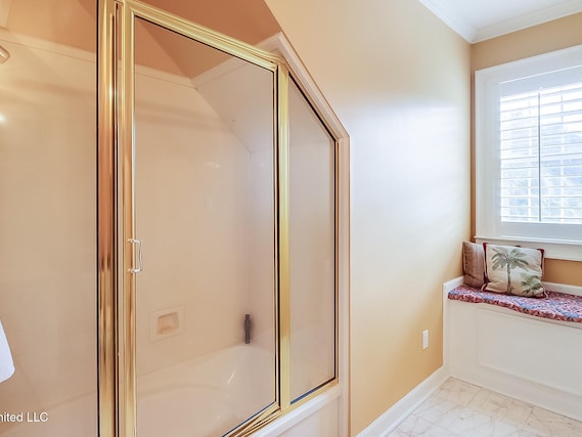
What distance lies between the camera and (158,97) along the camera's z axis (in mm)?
1790

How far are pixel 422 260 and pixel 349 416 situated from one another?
43.5 inches

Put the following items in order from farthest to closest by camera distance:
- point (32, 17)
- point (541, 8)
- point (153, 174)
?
point (541, 8), point (153, 174), point (32, 17)

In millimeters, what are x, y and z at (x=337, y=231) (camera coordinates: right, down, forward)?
(242, 70, 1753)

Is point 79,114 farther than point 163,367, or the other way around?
point 163,367

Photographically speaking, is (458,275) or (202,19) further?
(458,275)

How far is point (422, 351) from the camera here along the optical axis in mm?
2274

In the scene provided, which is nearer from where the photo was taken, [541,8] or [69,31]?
[69,31]

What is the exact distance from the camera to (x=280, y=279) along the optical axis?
1662 millimetres

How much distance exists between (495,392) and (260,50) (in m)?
2.65

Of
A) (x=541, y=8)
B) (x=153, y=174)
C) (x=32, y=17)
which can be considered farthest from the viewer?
(x=541, y=8)

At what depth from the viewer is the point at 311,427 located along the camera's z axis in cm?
159

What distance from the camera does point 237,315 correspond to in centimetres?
219

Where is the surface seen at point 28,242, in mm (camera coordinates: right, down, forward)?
(-1128, 101, 1403)

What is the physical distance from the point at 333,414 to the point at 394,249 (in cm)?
97

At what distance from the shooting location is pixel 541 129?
255cm

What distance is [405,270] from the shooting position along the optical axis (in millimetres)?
2118

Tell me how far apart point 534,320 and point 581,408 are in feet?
1.74

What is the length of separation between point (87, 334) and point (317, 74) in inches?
59.7

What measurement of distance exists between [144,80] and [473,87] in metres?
2.64

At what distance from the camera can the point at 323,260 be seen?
1790mm

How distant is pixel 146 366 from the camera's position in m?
1.80

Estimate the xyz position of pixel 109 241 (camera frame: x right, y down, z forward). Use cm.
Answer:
(-64, 8, 117)
